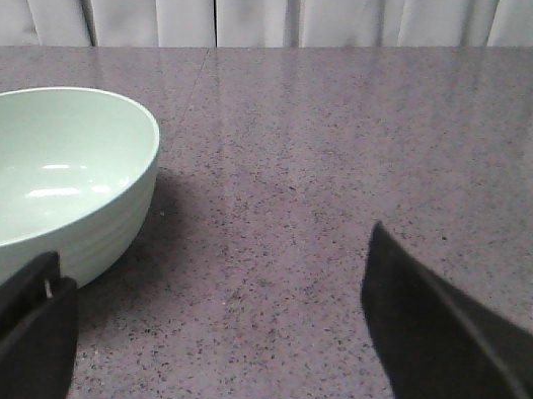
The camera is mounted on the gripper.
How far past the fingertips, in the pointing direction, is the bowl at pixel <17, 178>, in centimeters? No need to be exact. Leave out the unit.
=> 29
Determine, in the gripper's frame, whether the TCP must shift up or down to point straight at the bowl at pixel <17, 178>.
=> down
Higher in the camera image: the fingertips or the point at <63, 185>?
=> the point at <63, 185>
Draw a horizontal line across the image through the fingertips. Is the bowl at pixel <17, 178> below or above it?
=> above
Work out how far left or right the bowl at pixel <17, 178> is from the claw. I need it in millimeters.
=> 166 to the left
